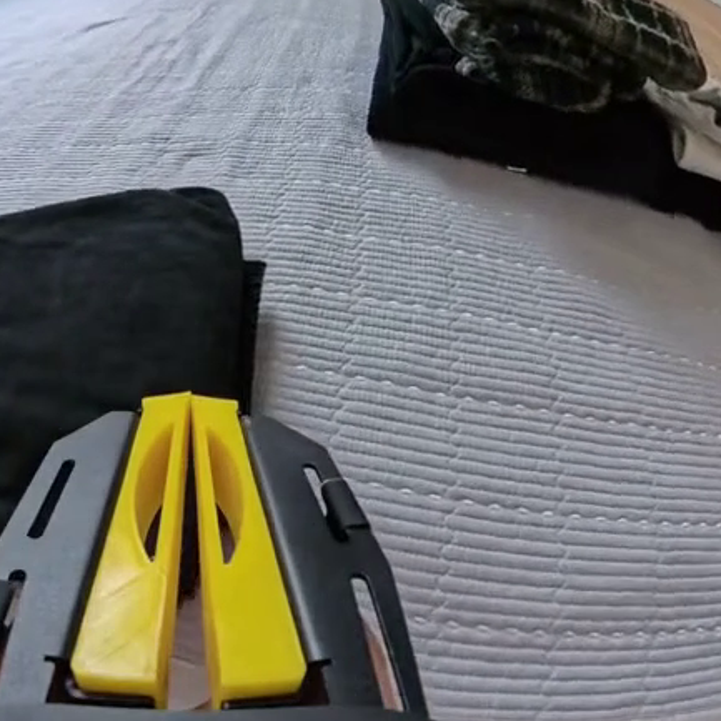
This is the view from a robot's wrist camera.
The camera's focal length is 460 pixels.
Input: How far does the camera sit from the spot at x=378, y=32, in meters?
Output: approx. 0.774 meters
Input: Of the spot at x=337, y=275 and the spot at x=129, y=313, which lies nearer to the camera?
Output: the spot at x=129, y=313
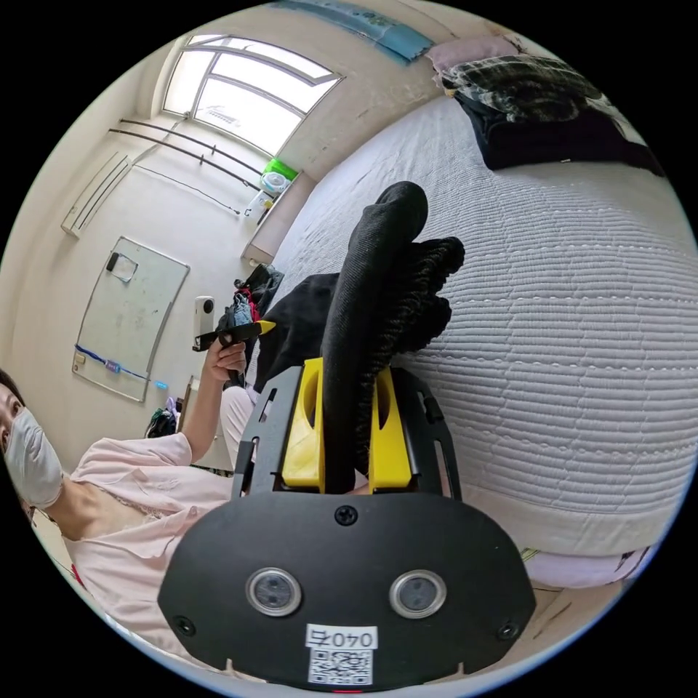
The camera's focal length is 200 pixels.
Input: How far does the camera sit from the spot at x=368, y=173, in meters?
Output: approx. 0.802 meters
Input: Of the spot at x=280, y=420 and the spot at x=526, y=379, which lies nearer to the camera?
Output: the spot at x=280, y=420
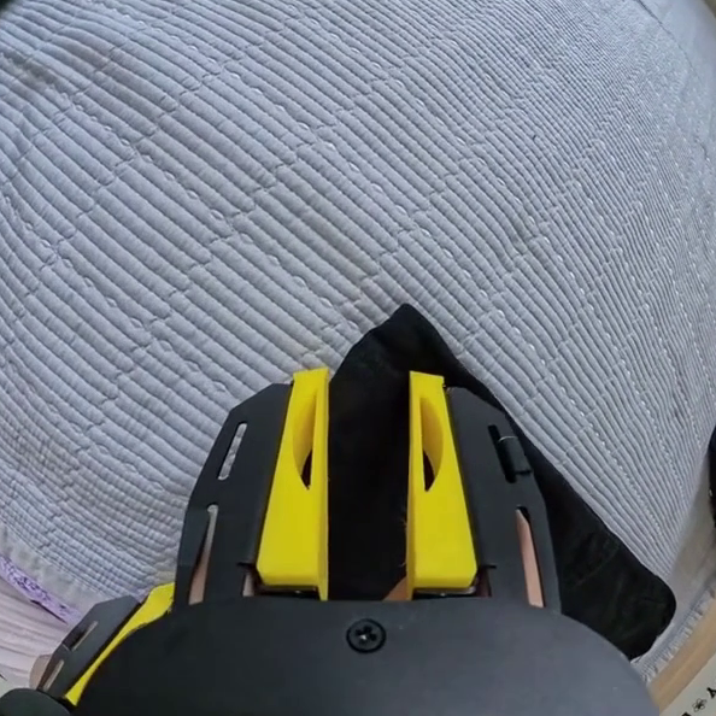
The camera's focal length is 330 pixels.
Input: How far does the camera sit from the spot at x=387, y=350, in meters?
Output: approx. 0.194 meters
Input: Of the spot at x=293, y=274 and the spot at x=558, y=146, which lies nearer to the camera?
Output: the spot at x=293, y=274
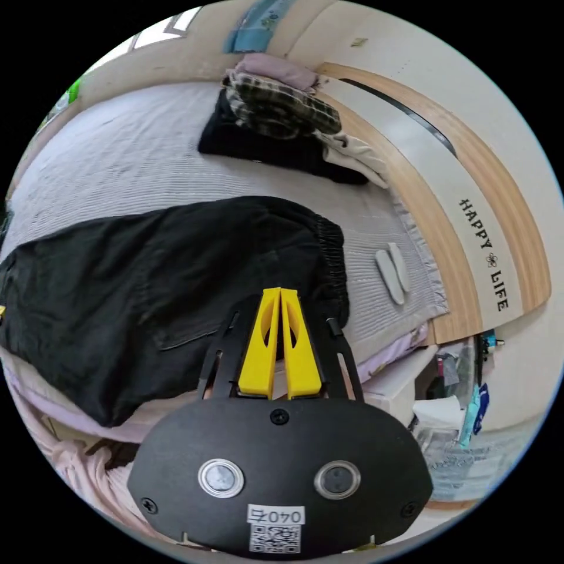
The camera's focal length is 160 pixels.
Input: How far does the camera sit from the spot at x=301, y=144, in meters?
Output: approx. 0.377 meters
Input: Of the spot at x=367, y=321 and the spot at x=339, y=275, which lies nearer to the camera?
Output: the spot at x=339, y=275
